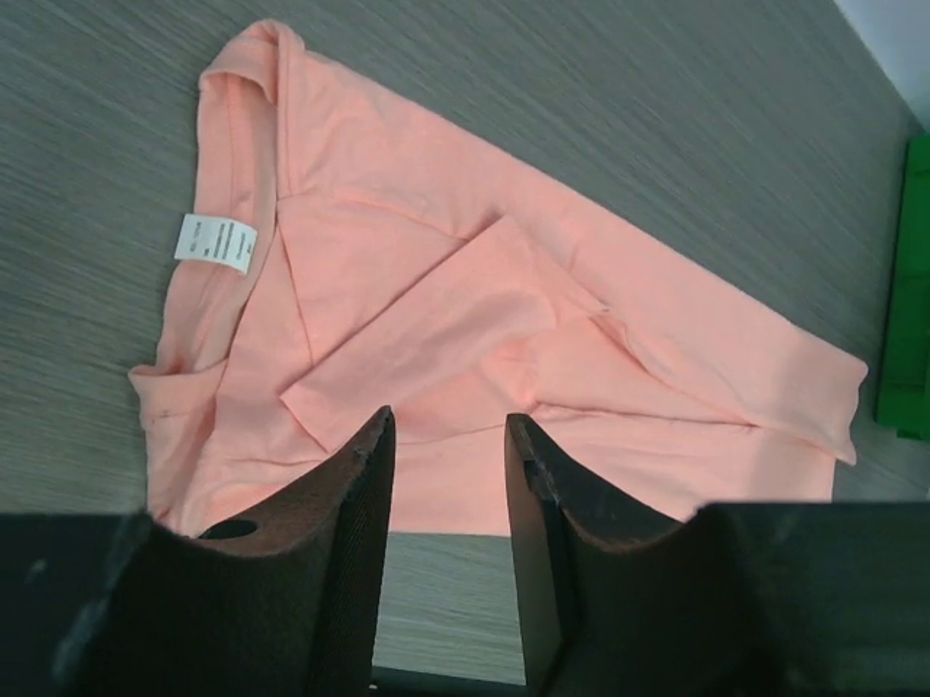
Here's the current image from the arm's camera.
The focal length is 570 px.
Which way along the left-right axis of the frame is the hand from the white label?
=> right
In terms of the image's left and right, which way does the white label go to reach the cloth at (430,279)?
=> right
